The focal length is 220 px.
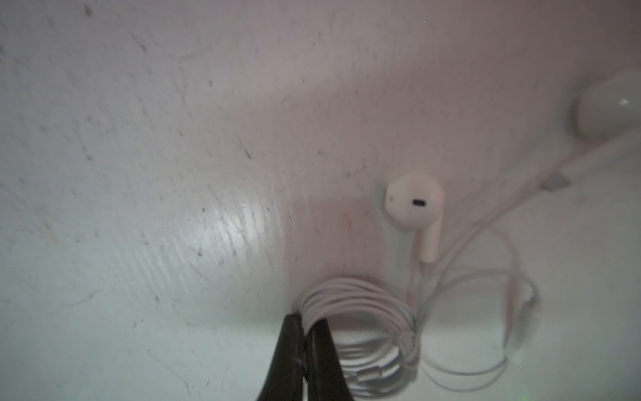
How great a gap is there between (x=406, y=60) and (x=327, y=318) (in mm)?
92

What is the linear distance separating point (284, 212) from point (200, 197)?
0.103 feet

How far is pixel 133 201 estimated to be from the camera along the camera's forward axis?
8.4 centimetres

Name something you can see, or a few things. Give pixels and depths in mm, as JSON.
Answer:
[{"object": "table", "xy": [139, 174], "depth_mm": 80}, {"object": "white earphones", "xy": [360, 312], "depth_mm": 93}]

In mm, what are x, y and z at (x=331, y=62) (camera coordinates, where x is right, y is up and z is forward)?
(6, 37, 65)

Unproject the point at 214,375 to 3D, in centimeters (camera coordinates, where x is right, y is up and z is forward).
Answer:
(-5.0, -8.6, 11.8)

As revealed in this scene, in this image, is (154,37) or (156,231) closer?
(154,37)

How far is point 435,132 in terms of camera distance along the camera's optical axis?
0.069 meters

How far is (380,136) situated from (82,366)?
18.8 cm

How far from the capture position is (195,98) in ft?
0.231

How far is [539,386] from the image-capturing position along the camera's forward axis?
102 millimetres

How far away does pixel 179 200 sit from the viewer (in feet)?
0.273

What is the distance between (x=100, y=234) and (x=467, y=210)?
13.8 centimetres

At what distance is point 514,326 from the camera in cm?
9.2

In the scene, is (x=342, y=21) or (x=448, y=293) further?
(x=448, y=293)

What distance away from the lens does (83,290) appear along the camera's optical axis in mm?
102

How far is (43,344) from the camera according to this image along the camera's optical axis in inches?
4.67
